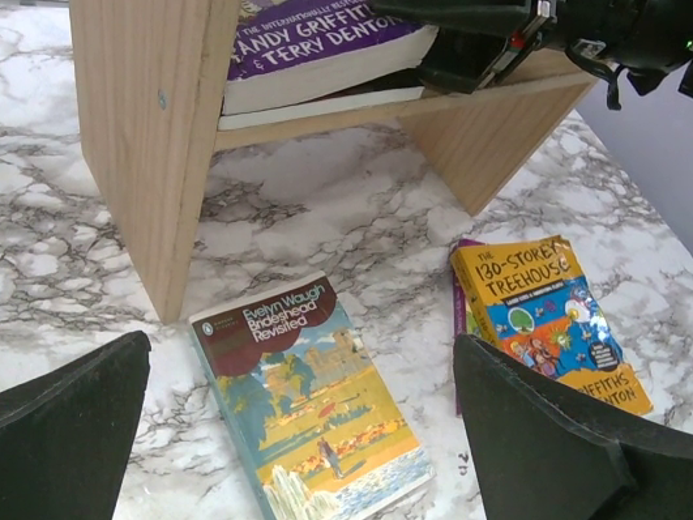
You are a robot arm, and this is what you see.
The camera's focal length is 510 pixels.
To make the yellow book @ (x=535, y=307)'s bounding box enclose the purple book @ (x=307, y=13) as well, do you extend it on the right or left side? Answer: left
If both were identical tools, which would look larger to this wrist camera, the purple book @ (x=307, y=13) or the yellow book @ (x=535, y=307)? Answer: the purple book
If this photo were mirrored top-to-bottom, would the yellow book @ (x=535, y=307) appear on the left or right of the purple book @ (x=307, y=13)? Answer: right
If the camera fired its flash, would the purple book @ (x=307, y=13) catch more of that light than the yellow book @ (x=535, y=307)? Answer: yes
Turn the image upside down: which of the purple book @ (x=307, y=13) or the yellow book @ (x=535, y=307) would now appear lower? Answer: the purple book
